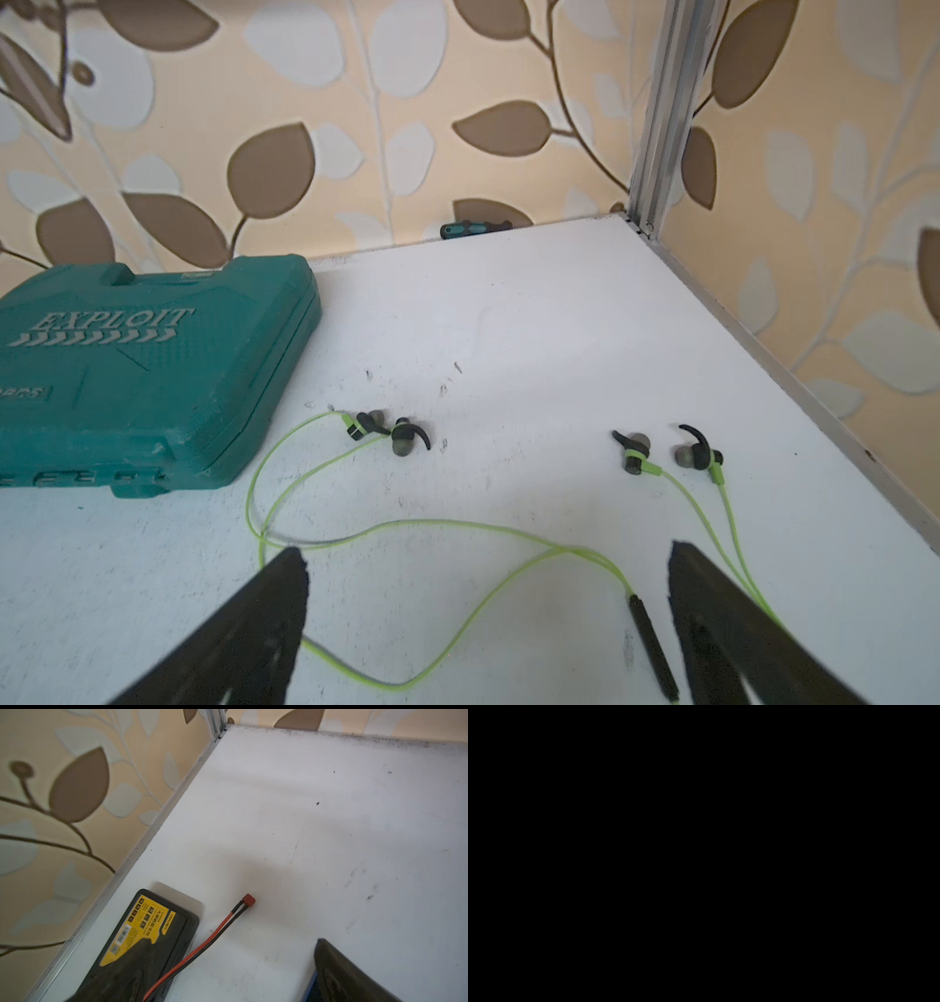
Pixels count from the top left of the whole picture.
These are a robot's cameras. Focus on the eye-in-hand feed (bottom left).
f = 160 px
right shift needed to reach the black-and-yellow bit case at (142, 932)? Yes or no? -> no
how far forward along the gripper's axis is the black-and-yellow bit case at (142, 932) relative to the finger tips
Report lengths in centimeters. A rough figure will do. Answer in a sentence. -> The fingertips would come level with the black-and-yellow bit case at (142, 932) after a forward move of 7 cm.
